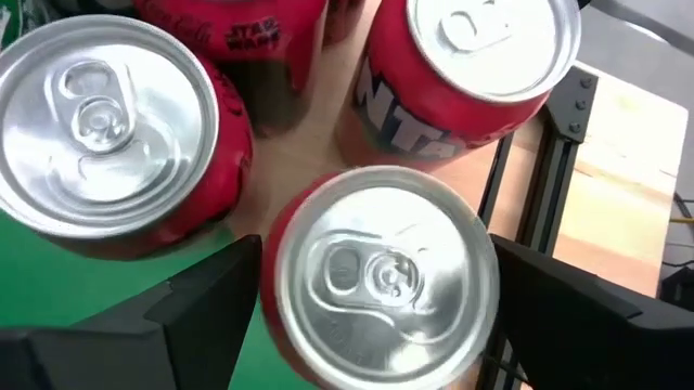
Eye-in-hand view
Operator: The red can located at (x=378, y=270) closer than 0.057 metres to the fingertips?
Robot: Yes.
